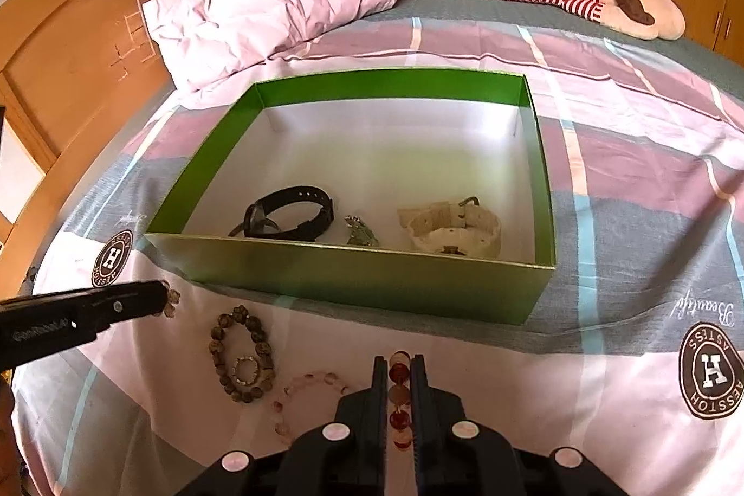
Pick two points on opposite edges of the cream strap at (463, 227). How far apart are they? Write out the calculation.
Actual size ≈ 6.6 cm
Edge pixels: (402, 227), (501, 227)
Size in the image = 501 − 402 = 99 px
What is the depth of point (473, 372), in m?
0.19
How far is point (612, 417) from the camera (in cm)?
16.6
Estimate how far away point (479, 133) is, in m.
0.30
